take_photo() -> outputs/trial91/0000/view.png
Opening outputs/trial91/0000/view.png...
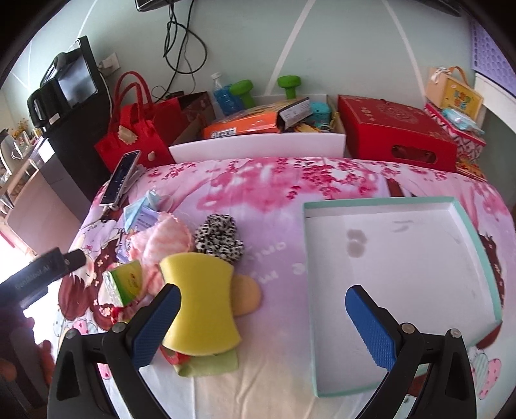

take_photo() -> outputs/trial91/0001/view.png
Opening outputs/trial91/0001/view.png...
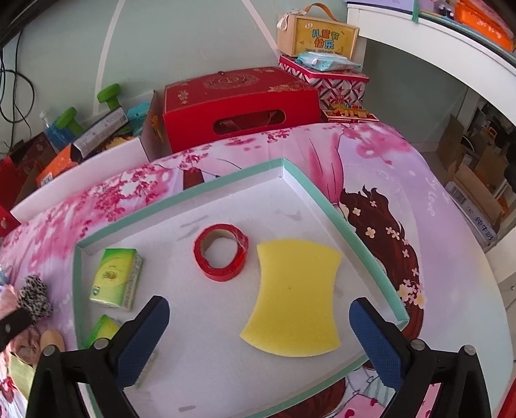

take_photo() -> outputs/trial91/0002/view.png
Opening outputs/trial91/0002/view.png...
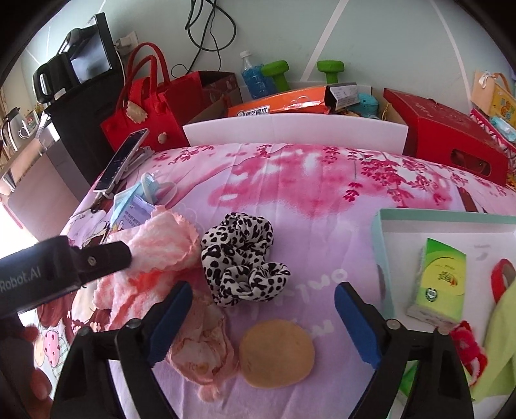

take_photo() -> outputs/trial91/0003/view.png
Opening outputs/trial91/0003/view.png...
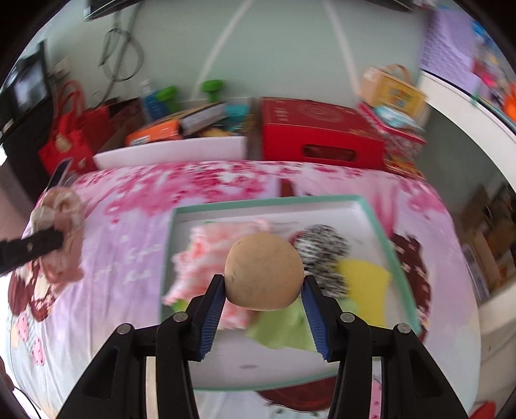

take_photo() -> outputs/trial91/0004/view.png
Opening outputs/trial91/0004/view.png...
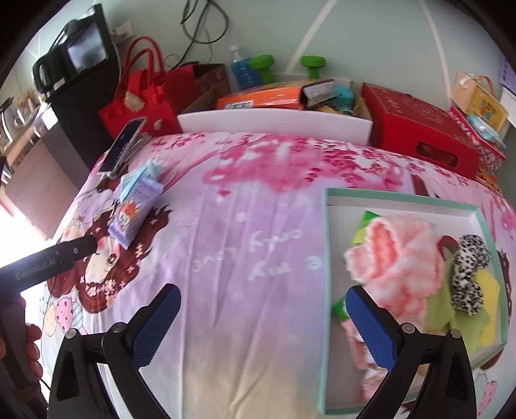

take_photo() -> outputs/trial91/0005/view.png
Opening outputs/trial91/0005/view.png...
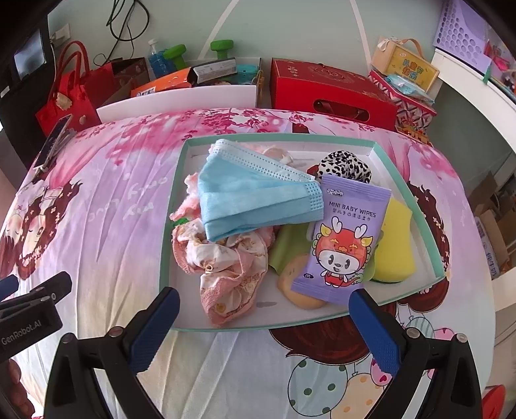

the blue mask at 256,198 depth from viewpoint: 13.5 cm
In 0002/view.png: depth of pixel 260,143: 30.8 cm
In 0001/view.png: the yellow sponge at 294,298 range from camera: 15.8 cm
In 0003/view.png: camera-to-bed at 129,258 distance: 24.7 cm
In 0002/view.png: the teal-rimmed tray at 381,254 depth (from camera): 12.7 cm
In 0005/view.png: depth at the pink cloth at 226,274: 14.5 cm
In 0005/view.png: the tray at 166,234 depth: 17.7 cm
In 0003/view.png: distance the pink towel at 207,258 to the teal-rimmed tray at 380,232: 24.2 cm
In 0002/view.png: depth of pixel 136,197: 21.1 cm
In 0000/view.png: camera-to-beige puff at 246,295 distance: 21.3 cm
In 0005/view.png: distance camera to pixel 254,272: 15.8 cm
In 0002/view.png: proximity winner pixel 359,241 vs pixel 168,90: pixel 359,241
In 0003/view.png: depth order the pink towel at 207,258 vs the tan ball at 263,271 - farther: the pink towel
